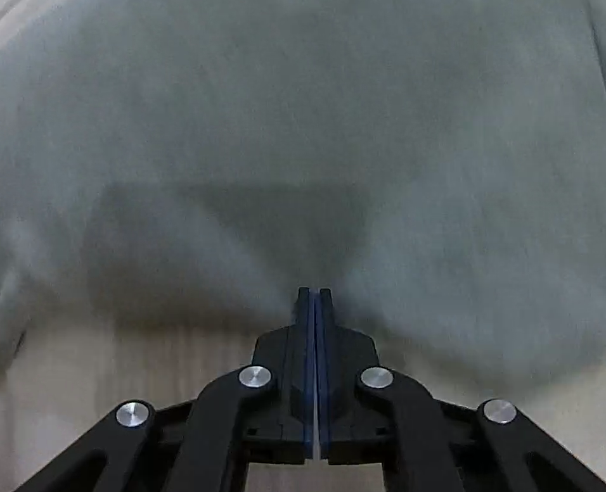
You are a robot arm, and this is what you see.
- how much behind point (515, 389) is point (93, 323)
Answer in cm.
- 3.8cm
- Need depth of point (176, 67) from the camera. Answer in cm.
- 12.7cm
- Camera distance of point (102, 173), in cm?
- 13.8cm
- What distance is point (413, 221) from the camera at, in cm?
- 12.4cm
